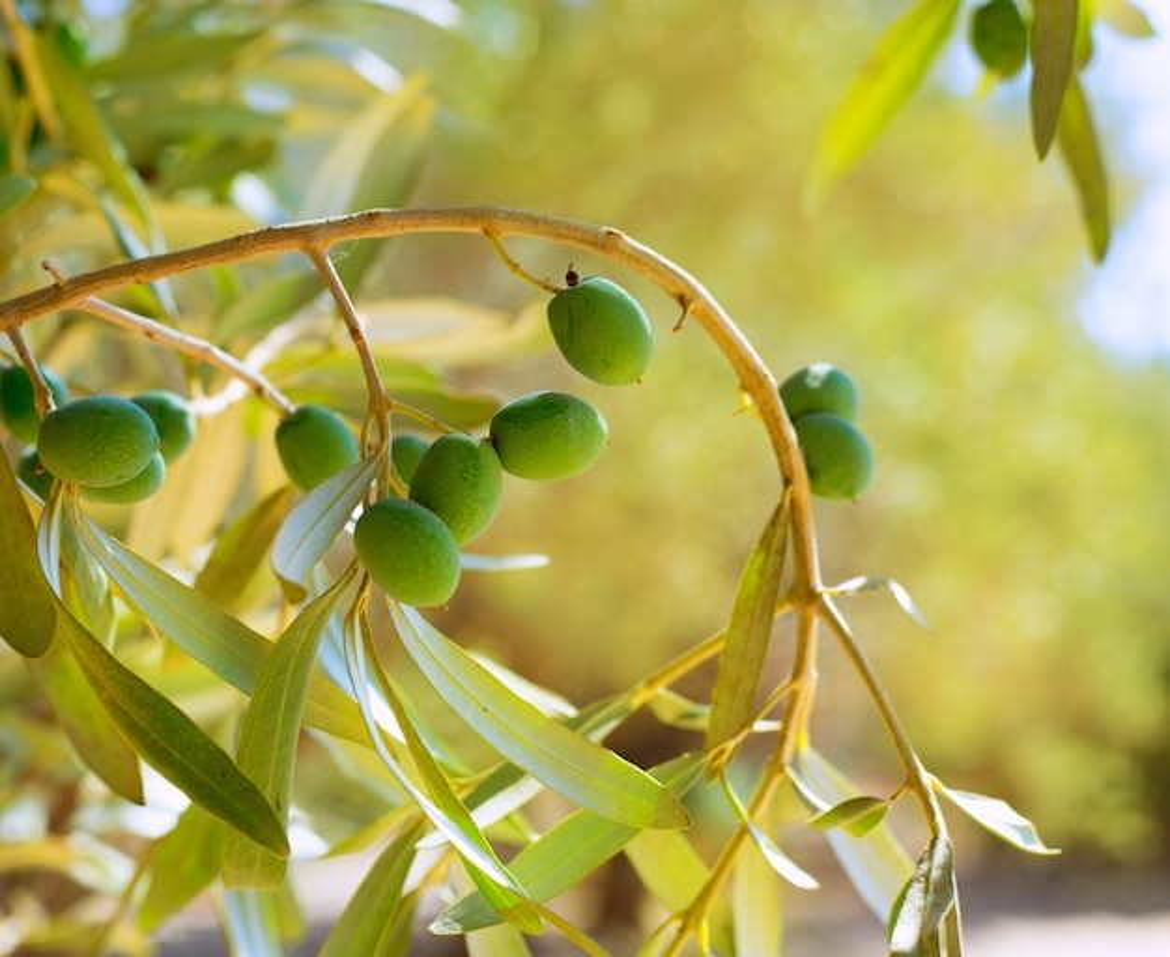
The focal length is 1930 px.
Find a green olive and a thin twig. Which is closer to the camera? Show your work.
Green olive: at (98, 442), depth ≈ 32.0 cm
Thin twig: at (187, 348), depth ≈ 36.2 cm
Compare the depths: 32.0 < 36.2
Closer: green olive
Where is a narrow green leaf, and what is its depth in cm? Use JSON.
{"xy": [275, 737], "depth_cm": 31.4}
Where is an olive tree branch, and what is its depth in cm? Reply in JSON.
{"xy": [886, 716], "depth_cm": 33.6}
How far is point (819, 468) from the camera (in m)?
0.37
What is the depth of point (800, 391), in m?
0.38
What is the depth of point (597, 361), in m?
0.32
